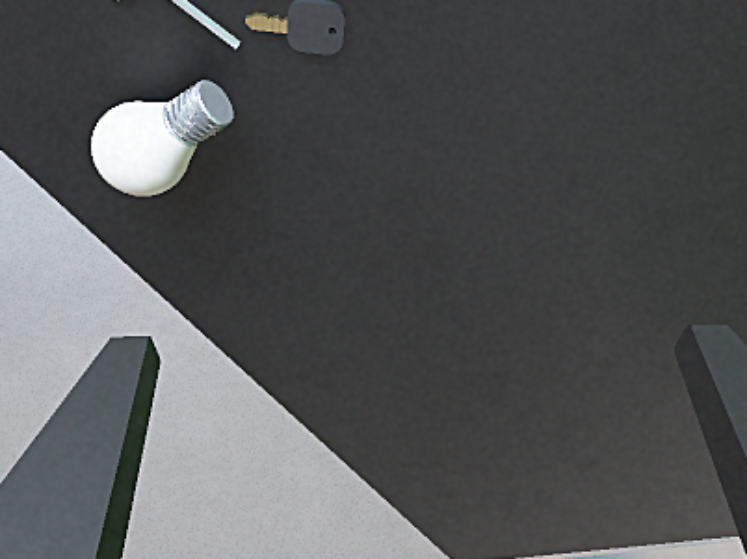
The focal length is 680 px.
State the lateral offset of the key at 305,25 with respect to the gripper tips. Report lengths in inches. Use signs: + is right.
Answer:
-1.4
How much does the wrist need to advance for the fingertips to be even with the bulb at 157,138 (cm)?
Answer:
21.3
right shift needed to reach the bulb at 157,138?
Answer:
No
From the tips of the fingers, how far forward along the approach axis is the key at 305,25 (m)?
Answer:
0.244
